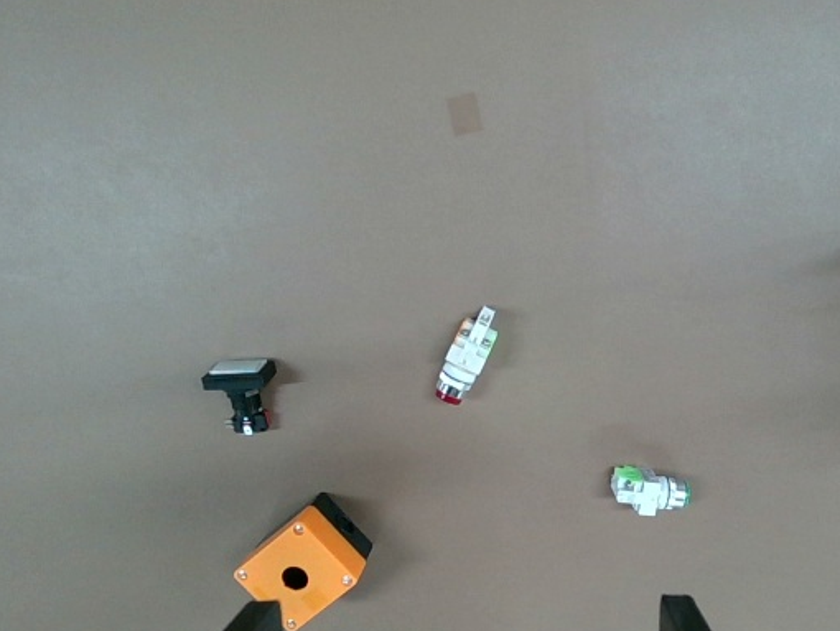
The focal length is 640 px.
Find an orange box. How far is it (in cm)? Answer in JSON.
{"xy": [310, 562], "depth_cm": 51.4}
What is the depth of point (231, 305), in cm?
53.4
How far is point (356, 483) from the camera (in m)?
0.569
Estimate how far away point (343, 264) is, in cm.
52.7
